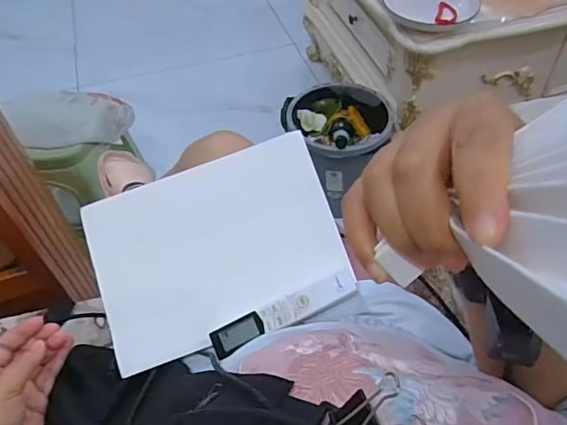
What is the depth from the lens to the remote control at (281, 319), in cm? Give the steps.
Opposite edges: (212, 348), (355, 277)
Real span across the line of sight ≈ 15.5 cm
Span in pixels = √((355 − 212)² + (348 − 277)²) = 160 px
Focal length ≈ 480 px
Distance = focal length × real span / span in pixels = 480 × 15.5 / 160 = 46.5 cm
